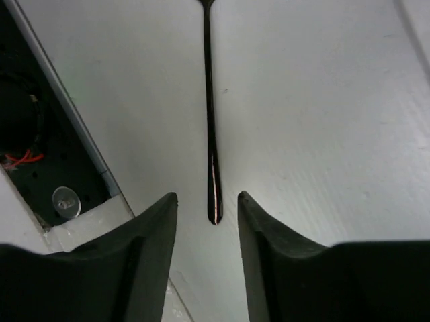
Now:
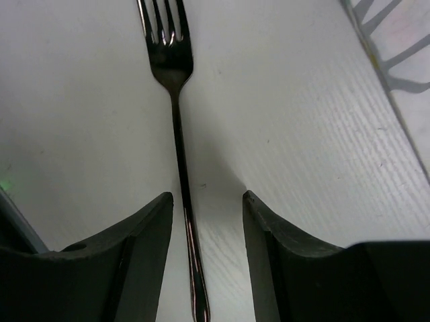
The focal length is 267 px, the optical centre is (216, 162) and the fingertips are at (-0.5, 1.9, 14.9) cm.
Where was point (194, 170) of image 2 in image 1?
[217, 80]
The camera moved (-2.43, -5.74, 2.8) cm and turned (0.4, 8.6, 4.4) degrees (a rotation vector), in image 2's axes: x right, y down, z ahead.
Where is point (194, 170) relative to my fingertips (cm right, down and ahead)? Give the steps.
In image 1: (217, 80)
Lens distortion: small
Corrected for the turn = (217, 80) rotated by (-0.4, -8.6, -4.4) degrees = (170, 83)
Shift in y = 83 - 170 = -87 px
Pixels from centre = 83 - 162 = -79 px
Depth = (focal length * move down - pixels from centre * move ahead) / shift = (267 * (-5.74) - (-79) * 2.8) / (-87) = (-1532.58 - (-221.2)) / (-87) = -1311.38 / (-87) = 15.1 cm
Right of the camera = (x - centre x) * depth / focal length = (194 - 216) * 15.1 / 267 = -1.2 cm
Down from the camera = (y - centre y) * depth / focal length = (170 - 162) * 15.1 / 267 = 0.5 cm
Offset = (right, down, depth) - fingertips = (-1.2, 0.5, 15.1) - (-0.5, 1.9, 14.9) = (-0.7, -1.4, 0.2) cm
Between the fingers? maybe
